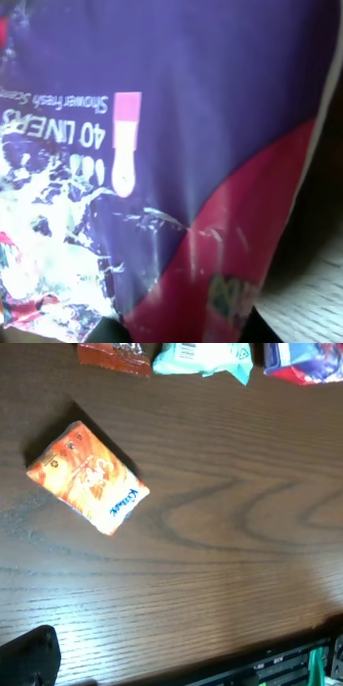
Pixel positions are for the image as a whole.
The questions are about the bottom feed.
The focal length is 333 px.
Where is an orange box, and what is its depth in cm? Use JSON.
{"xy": [87, 478], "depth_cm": 23.7}
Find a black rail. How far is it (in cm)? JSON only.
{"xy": [280, 665], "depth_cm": 41.6}
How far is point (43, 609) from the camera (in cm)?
26.8
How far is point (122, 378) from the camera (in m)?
0.27
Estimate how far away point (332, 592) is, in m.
0.47
